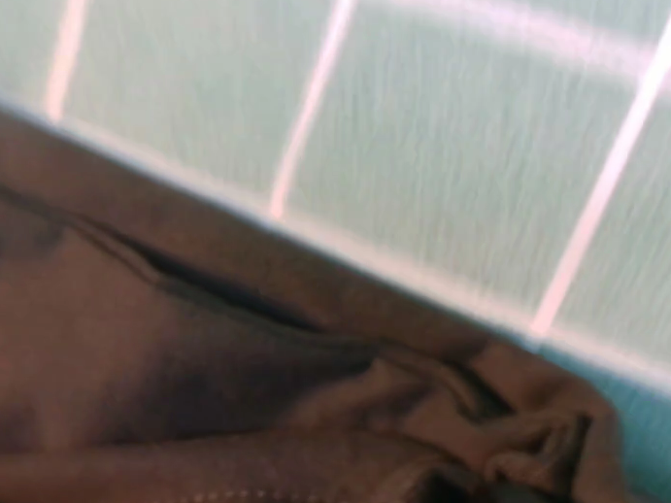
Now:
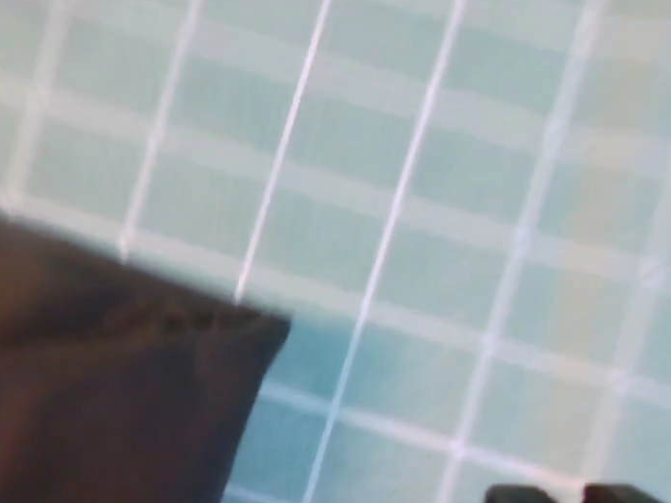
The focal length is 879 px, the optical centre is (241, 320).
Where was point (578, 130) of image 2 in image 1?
out of view
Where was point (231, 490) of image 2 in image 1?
out of view
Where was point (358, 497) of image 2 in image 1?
out of view
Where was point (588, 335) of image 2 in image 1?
out of view
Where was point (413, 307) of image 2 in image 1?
out of view
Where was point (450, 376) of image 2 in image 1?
out of view
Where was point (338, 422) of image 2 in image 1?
out of view
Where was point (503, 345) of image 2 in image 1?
out of view
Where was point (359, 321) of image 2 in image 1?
out of view
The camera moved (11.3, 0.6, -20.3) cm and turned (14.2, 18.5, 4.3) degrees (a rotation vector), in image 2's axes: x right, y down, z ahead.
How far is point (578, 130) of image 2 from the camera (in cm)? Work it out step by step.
Match in image 1: out of view, so can't triangulate
Depth ≈ 33.0 cm
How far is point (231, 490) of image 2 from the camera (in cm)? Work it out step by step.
Match in image 1: out of view, so can't triangulate
Depth ≈ 33.3 cm
